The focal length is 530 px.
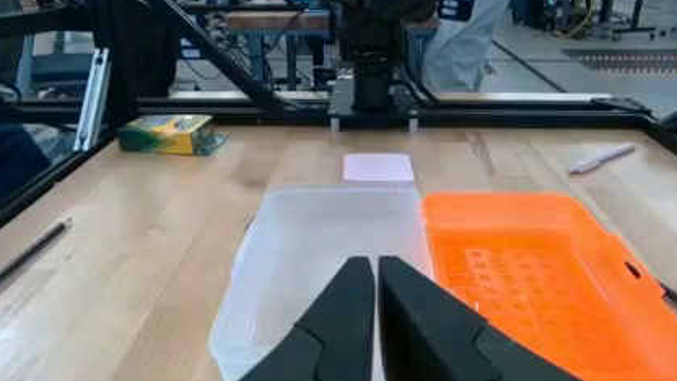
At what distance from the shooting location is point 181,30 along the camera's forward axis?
2.471ft

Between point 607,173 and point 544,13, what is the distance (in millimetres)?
4746

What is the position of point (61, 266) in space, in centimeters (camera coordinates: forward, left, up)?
(42.3, 22.5, -6.1)

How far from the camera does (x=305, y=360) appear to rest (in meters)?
0.064

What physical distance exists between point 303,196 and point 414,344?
41.8 centimetres

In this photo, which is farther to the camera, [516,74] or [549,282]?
[516,74]

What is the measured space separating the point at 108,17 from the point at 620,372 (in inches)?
27.60

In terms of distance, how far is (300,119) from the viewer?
0.758 meters

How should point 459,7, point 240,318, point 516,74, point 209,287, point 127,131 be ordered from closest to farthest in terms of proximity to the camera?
1. point 240,318
2. point 209,287
3. point 459,7
4. point 127,131
5. point 516,74

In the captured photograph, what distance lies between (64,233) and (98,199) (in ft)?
0.228

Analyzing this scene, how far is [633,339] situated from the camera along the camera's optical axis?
1.057 ft

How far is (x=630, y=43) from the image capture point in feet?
14.556

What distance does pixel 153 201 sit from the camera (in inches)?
20.96

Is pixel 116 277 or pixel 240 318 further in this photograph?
pixel 116 277

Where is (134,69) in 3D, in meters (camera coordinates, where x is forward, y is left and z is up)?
(0.759, 0.296, 0.176)

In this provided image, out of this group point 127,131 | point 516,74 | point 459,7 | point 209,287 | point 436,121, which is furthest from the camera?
point 516,74

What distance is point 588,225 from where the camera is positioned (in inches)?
16.58

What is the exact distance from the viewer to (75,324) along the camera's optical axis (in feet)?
1.161

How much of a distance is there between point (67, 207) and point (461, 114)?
509 mm

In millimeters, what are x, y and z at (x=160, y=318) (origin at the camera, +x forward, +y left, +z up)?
(360, 122, -88)

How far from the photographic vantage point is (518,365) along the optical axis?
6.3cm

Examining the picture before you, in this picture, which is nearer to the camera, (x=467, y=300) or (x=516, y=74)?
(x=467, y=300)

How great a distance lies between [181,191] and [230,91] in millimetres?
347
